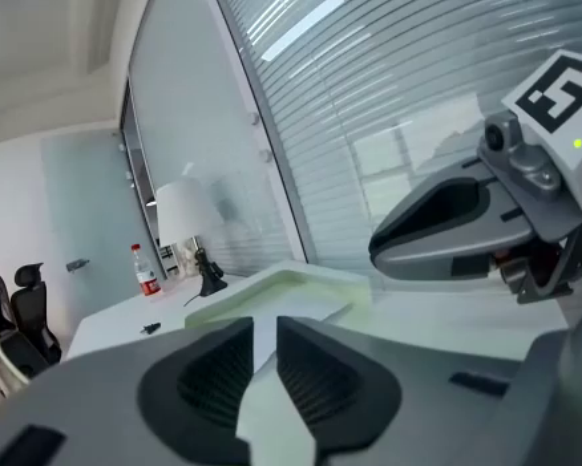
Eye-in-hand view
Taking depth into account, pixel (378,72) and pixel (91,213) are 2029 millimetres apart.
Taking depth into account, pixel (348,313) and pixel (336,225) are 179 millimetres apart.
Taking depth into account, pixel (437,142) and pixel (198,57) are 701 millimetres apart.
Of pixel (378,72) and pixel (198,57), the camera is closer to pixel (378,72).
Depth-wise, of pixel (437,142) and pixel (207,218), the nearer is pixel (437,142).
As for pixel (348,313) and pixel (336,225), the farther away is pixel (336,225).
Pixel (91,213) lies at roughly 1189 millimetres from the camera.
